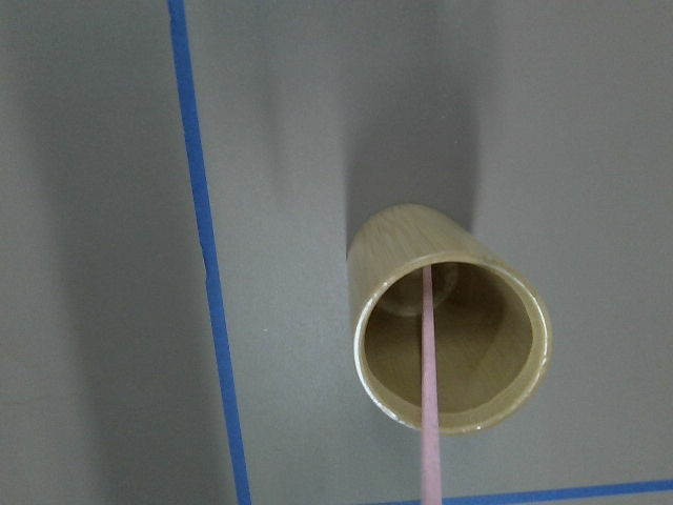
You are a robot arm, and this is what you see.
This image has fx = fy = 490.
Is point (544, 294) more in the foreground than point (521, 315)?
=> no
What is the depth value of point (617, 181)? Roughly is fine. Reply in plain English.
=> Maybe 31 cm.
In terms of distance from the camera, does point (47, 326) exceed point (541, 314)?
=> yes
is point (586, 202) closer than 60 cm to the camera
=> yes
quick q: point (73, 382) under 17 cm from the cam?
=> no
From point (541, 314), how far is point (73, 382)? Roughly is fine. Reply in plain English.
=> Looks like 31 cm.
